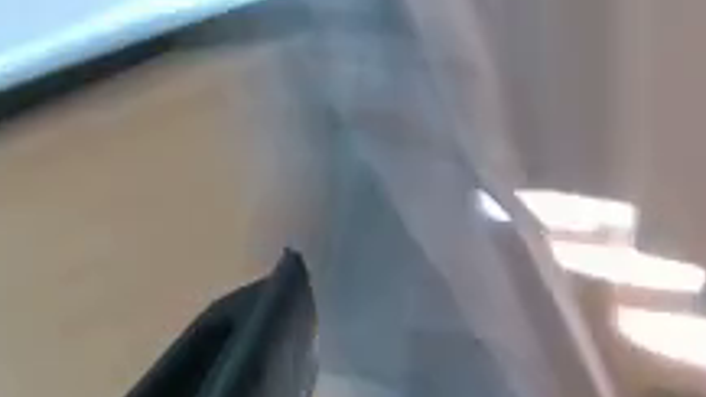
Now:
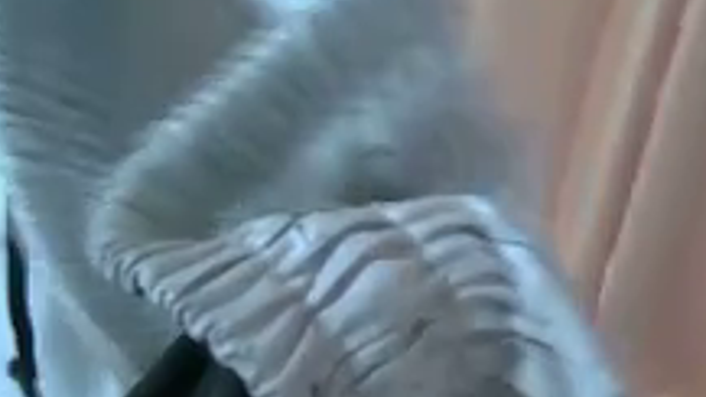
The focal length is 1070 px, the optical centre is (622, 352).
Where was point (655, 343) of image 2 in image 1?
out of view
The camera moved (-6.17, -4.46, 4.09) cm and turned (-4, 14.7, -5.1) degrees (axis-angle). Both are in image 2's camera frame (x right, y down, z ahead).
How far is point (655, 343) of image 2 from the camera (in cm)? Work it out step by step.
In image 1: out of view, so can't triangulate
Depth by eye: about 120.4 cm
